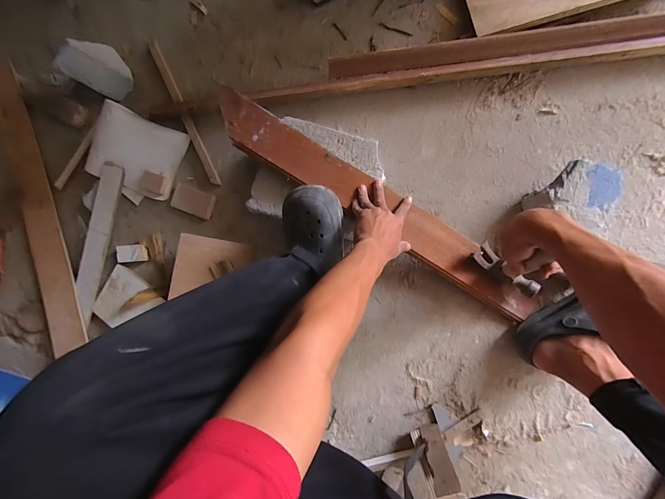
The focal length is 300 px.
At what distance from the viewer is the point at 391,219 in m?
0.502

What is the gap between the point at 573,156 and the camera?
59.6cm

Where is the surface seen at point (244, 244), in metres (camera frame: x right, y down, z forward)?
(-0.204, -0.011, 0.695)

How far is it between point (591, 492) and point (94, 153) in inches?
50.35

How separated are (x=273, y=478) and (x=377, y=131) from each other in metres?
0.631

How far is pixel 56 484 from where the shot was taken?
16.0 centimetres

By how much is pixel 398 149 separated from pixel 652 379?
53.8 cm

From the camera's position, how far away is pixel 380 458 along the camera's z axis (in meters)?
0.643

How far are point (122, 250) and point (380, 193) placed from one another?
62.2 centimetres

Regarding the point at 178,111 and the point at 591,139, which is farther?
the point at 178,111

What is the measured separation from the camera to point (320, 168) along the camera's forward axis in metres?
0.569

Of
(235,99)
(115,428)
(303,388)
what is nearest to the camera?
(115,428)

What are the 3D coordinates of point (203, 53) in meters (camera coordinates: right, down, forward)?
(-0.305, -0.464, 0.714)

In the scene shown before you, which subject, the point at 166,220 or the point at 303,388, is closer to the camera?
the point at 303,388

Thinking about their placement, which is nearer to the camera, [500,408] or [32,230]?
[500,408]

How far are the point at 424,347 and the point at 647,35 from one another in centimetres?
71.7

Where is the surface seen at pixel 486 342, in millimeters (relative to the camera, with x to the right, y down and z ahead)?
(318, 194, 618)

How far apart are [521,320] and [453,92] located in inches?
19.23

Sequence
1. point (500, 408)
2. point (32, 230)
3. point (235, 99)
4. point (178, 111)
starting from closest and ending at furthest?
point (235, 99) < point (500, 408) < point (178, 111) < point (32, 230)

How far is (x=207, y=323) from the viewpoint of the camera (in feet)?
0.963

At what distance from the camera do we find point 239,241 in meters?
0.692

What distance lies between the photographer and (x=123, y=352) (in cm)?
22.1

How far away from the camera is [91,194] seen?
71.8 centimetres
